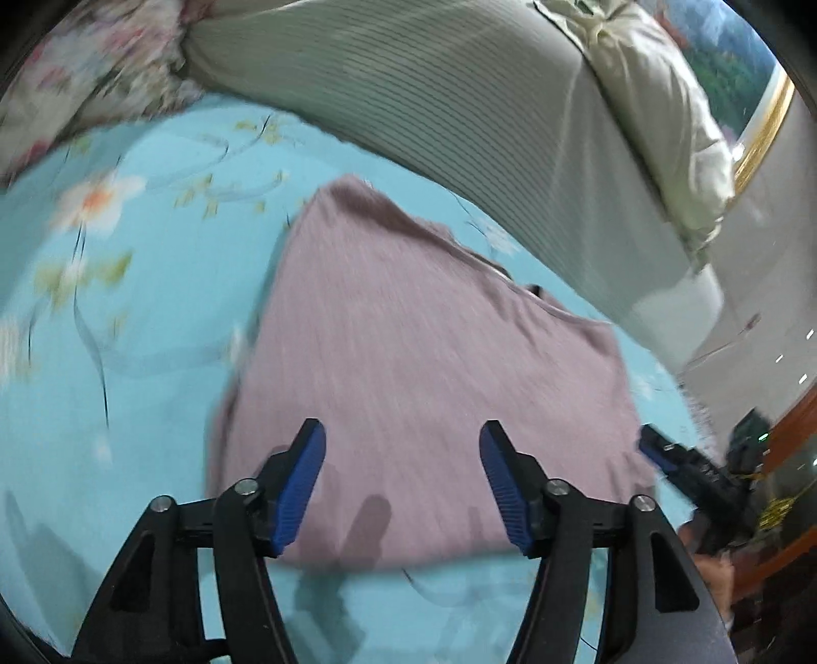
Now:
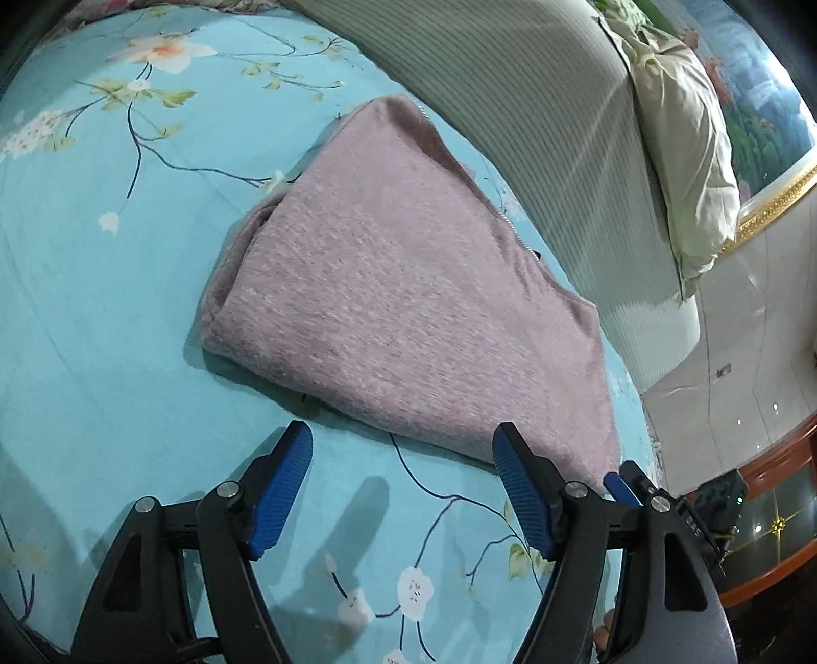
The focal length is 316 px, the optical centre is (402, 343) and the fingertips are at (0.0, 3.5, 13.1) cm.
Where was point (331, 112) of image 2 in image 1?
[278, 219]
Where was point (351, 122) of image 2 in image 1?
[299, 233]
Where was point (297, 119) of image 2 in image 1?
[243, 245]
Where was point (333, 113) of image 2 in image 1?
[281, 219]
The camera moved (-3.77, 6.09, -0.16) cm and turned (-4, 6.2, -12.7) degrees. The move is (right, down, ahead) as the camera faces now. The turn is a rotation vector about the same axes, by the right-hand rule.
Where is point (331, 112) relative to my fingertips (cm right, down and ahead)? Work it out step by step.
Same point in image 1: (278, 219)
Lens distortion: too large to triangulate
Depth by eye ≈ 21.7 cm
Right of the camera ≈ -6.2 cm
Down from the camera ≈ -20.2 cm
From the fingertips = (right, down, depth) − fingertips = (-6.2, -20.2, 21.7) − (0.0, 3.5, 13.1) = (-6.2, -23.7, 8.6) cm
If I closed now, would that point be between the fingertips? no
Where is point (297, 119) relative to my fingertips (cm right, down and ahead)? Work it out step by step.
Same point in image 1: (243, 245)
Lens distortion: too large to triangulate
Depth by eye ≈ 18.7 cm
Right of the camera ≈ -8.0 cm
Down from the camera ≈ -17.2 cm
From the fingertips = (right, down, depth) − fingertips = (-8.0, -17.2, 18.7) − (0.0, 3.5, 13.1) = (-8.0, -20.7, 5.6) cm
If I closed now, would that point be between the fingertips? no
